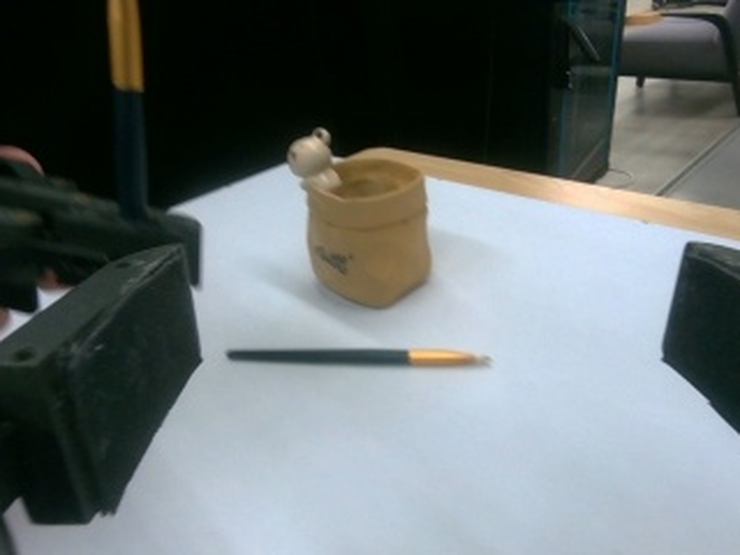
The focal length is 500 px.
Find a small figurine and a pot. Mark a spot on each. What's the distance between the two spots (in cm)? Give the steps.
Small figurine: pixel (313, 158), depth ≈ 30.1 cm
Pot: pixel (368, 232), depth ≈ 29.5 cm
Gap in the image plane ≈ 5.6 cm
Depth gap = 30.1 - 29.5 = 0.6 cm
Total distance = √(gap in the image plane² + depth gap²) = √(5.6² + 0.6²) = 5.6 cm
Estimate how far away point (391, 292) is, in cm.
31.8
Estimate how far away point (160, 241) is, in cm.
15.5
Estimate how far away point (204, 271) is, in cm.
39.4
